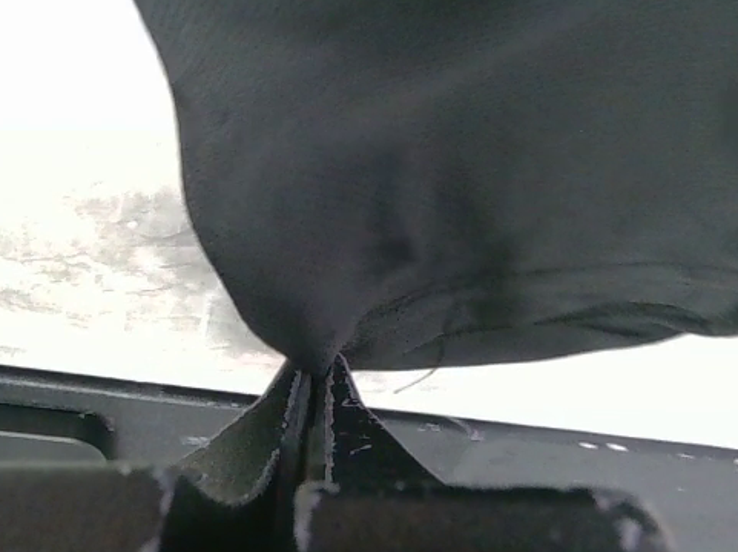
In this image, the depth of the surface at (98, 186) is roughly 12.5 centimetres.
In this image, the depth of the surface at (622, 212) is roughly 14.1 centimetres.
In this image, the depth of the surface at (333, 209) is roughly 13.4 centimetres.
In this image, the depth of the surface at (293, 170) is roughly 12.8 centimetres.
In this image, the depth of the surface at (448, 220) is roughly 14.0 centimetres.
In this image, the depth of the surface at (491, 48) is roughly 11.8 centimetres.
